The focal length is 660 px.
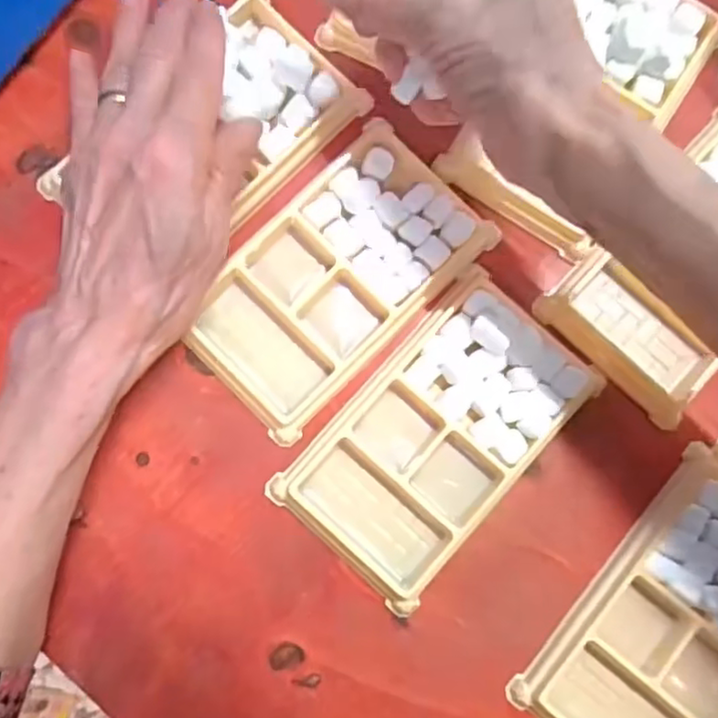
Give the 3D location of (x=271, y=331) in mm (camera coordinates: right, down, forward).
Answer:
(-40, -12, 301)

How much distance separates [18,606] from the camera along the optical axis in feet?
0.805

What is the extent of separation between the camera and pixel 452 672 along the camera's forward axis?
280 millimetres

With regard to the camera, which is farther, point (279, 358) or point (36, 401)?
point (279, 358)

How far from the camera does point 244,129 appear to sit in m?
0.277

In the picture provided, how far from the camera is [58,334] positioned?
24.9 centimetres

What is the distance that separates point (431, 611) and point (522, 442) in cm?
8.3

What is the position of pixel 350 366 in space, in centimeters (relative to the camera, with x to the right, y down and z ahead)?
(-0.4, 0.3, 28.9)

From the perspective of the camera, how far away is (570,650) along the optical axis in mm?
275

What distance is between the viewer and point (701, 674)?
28.6 centimetres

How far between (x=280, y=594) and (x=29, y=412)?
0.418 ft

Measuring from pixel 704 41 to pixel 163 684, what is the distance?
377 millimetres

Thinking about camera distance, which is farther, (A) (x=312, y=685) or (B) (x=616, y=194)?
(A) (x=312, y=685)

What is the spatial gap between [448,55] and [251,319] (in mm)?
135

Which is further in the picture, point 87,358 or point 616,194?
point 87,358

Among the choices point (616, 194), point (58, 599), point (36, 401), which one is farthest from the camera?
point (58, 599)

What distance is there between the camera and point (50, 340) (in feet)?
0.815

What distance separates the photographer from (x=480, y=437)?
28.7cm

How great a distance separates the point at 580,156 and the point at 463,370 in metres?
0.107

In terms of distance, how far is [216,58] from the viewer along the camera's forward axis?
275 mm

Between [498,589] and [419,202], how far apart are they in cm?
17.4

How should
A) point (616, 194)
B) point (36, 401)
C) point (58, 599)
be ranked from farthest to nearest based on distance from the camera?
point (58, 599) → point (36, 401) → point (616, 194)

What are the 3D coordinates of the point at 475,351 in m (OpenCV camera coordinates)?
(0.051, -0.003, 0.293)
